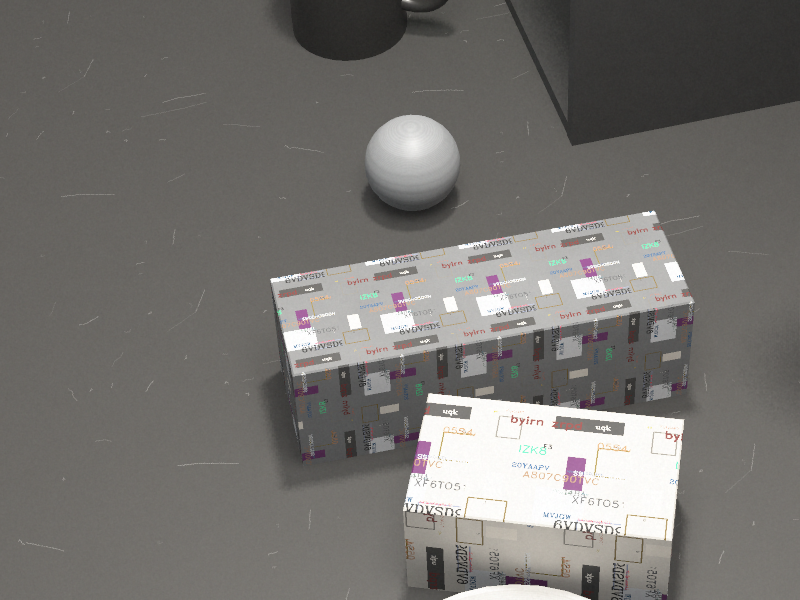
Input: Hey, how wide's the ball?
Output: ~0.06 m
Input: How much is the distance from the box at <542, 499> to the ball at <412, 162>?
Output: ~0.27 m
